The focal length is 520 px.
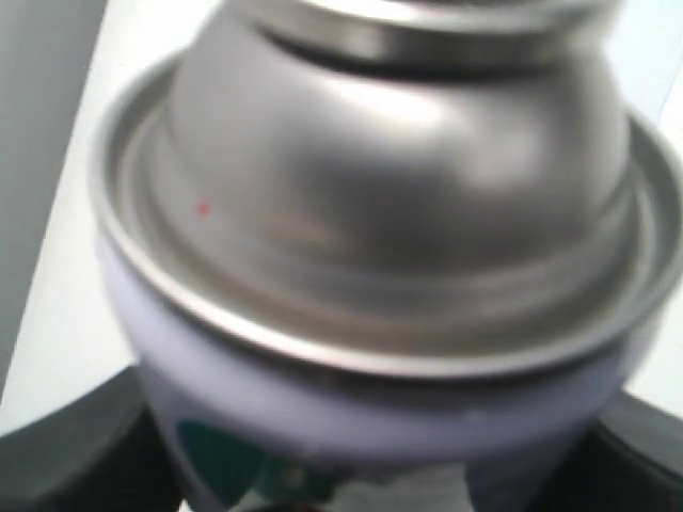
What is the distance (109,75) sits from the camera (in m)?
0.40

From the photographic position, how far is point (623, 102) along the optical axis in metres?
0.24

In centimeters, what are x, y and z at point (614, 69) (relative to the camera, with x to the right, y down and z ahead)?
(12.3, -7.3, 23.7)

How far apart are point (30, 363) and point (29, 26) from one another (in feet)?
0.90

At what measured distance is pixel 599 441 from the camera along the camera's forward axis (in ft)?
0.24

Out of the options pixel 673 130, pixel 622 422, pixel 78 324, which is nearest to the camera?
pixel 622 422

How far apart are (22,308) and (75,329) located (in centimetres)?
7.7

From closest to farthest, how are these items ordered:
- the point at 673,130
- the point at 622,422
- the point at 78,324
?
the point at 622,422 < the point at 673,130 < the point at 78,324

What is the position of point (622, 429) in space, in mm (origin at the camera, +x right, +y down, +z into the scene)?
(39, 27, 74)

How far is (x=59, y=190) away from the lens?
41.5cm

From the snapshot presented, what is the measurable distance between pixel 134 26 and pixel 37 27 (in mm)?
108

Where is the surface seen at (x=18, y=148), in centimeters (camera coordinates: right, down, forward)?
(-27.1, -7.1, 44.8)

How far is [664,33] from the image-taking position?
229 millimetres

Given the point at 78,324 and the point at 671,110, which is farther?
the point at 78,324

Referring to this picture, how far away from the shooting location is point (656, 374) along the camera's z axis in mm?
235

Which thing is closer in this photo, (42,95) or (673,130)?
(673,130)

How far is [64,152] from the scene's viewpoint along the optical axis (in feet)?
1.38

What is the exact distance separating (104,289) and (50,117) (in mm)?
152

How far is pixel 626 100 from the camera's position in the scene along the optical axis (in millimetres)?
236

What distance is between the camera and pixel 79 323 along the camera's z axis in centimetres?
40.5

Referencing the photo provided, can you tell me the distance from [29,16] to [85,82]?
8.8 cm

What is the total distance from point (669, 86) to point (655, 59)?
0.01m
